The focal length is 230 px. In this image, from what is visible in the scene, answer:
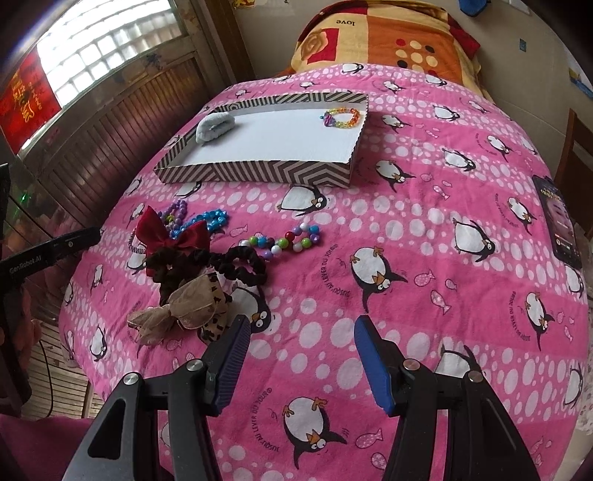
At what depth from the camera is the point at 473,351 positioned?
5.34 inches

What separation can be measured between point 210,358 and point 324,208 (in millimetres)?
193

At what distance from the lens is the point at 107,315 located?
22.4cm

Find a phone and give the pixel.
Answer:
[560, 222]

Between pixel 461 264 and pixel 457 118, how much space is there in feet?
0.992

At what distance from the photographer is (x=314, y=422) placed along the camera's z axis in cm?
13.8

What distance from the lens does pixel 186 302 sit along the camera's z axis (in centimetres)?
16.9

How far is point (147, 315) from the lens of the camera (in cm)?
17.9

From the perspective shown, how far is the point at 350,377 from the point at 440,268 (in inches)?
4.79

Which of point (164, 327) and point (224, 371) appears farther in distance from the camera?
point (164, 327)

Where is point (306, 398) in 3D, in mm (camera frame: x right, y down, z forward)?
(5, 102, 148)

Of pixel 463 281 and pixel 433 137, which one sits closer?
pixel 463 281

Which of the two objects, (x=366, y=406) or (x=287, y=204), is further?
(x=287, y=204)

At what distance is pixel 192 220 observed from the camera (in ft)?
0.856

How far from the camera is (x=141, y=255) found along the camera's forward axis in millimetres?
263

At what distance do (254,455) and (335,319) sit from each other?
0.436 ft

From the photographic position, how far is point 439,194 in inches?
8.57

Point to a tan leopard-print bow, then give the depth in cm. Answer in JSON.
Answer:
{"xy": [193, 303], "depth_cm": 16.6}

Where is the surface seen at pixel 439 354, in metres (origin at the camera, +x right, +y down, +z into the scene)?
(0.109, 0.072, 0.142)
